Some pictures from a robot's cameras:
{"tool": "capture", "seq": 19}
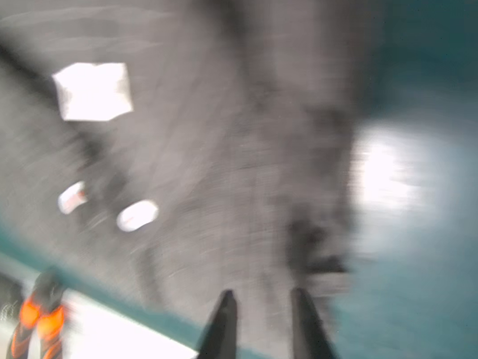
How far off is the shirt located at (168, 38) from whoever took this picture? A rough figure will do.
approximately 0.11 m
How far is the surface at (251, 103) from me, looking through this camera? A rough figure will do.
approximately 0.12 m
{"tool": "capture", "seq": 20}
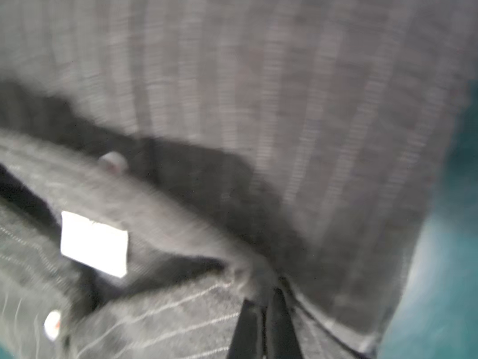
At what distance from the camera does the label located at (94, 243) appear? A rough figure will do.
approximately 0.12 m
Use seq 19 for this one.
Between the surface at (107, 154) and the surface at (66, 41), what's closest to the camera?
the surface at (66, 41)
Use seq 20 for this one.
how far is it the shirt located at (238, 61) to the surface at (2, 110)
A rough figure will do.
approximately 0.11 m
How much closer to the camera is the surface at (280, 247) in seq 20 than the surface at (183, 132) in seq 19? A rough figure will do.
0.04 m
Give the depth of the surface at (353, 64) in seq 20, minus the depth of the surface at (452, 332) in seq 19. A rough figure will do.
-0.10 m
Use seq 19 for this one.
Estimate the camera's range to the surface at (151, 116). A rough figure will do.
approximately 0.13 m
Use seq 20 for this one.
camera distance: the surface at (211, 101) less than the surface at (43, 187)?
yep
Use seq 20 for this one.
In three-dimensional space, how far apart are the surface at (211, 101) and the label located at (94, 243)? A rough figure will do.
approximately 0.07 m
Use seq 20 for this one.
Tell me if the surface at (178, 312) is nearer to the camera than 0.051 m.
nope
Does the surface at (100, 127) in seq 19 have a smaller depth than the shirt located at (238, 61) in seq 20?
nope
